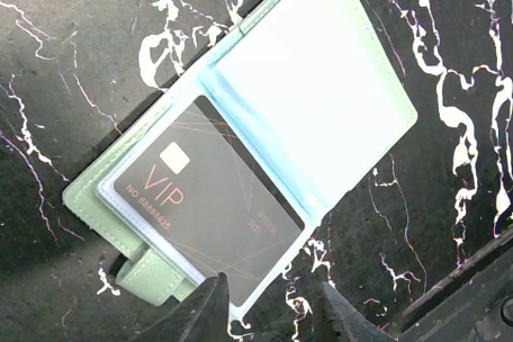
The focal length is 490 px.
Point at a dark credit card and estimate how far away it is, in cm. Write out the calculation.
Position in the image: (195, 185)
Opposite edges: (174, 245), (256, 163)
Size in the image = sqrt((256 - 174)^2 + (245 - 163)^2) = 116 px
Real size ≈ 5.3 cm
Depth = focal length * real size / size in the image = 490 * 5.3 / 116 = 22.4 cm
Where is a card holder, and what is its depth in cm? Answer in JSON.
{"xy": [298, 80], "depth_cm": 21.8}
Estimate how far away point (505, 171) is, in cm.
33.2
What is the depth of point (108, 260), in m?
0.21
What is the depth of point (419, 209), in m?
0.30
